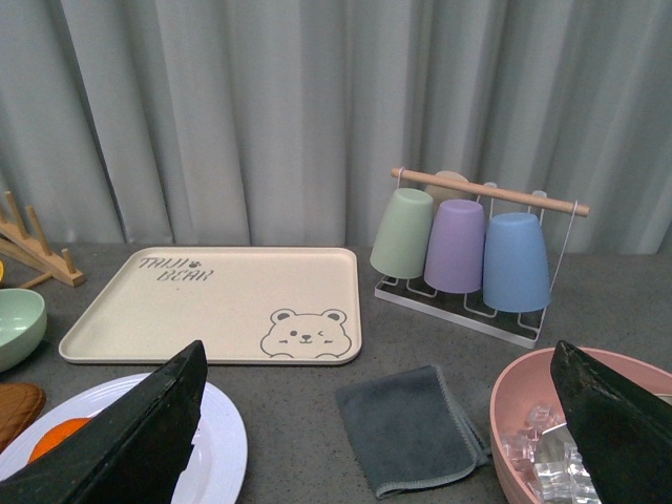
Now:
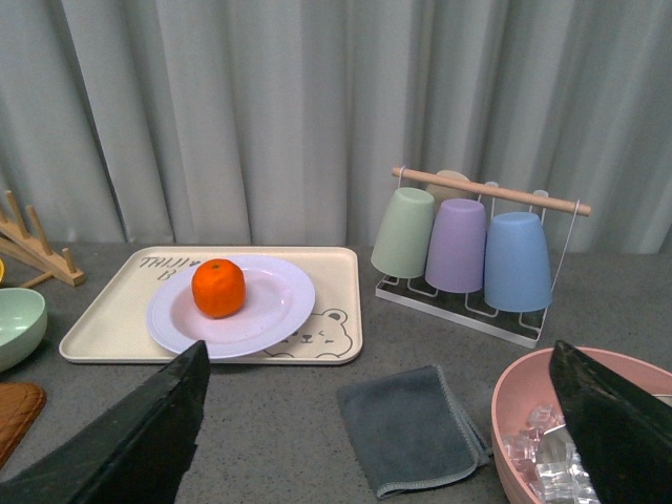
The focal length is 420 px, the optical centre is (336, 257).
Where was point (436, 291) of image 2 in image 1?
[435, 291]
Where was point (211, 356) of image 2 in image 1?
[209, 356]
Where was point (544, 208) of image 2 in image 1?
[542, 208]
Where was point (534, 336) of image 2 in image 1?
[533, 336]
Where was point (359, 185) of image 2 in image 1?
[358, 186]
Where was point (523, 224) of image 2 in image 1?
[522, 224]
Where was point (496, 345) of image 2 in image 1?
[494, 346]
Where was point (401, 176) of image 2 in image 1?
[400, 177]
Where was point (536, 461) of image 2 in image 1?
[534, 461]
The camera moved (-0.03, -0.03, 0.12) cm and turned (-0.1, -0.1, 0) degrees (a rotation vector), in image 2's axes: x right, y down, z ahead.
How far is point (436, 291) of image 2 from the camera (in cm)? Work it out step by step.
In image 1: (435, 291)
Lens distortion: small
Corrected for the turn = (435, 291) rotated by (0.1, 0.1, 0) degrees = (436, 290)
Parallax in y = 290 - 291 = -1 px, too small to triangulate
Depth ≈ 62.9 cm
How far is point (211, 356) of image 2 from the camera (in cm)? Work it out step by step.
In image 1: (209, 356)
Lens distortion: small
Corrected for the turn = (209, 356) rotated by (0.1, 0.1, 0) degrees = (210, 355)
Parallax in x = 210 - 211 = -1 px, too small to triangulate
Depth ≈ 48.5 cm
